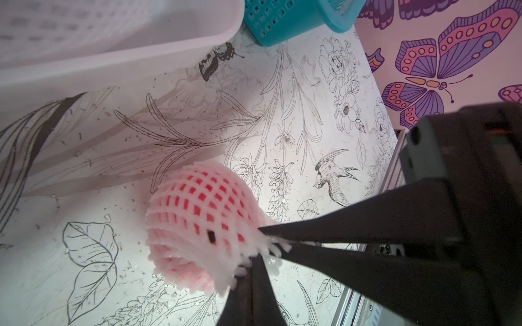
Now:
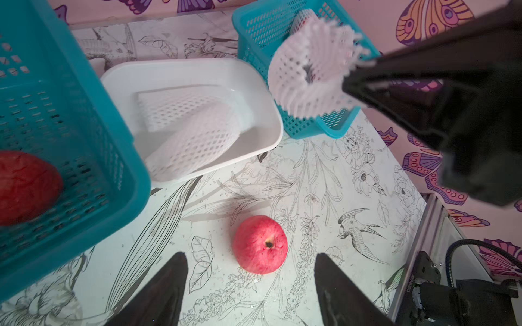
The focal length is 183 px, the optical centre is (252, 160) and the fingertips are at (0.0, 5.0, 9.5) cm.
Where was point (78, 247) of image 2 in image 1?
out of view
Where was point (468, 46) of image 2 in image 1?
out of view
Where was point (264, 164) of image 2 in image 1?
[214, 85]
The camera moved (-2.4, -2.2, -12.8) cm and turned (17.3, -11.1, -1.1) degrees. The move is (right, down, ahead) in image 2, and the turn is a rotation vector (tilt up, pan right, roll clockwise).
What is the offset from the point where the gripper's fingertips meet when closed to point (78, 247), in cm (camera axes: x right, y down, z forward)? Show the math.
Match in image 1: out of view, so can't triangulate
Estimated depth ≈ 13.8 cm
Right of the camera ≈ -13.1 cm
Down from the camera ≈ 6.2 cm
Offset = (right, down, depth) − fingertips = (-13.1, 6.2, 13.8) − (0.0, 5.0, 9.5) = (-13.1, 1.2, 4.3) cm
If I closed now, would that point be between the fingertips? no
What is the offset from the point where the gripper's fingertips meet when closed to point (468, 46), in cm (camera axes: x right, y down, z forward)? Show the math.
Match in image 1: out of view, so can't triangulate
Estimated depth ≈ 9.6 cm
Right of the camera ≈ 11.4 cm
Down from the camera ≈ -5.6 cm
Offset = (right, down, depth) − fingertips = (11.4, -5.6, 9.6) − (0.0, 5.0, 9.5) = (11.4, -10.6, 0.1) cm
If I closed now, would that point be between the fingertips? no
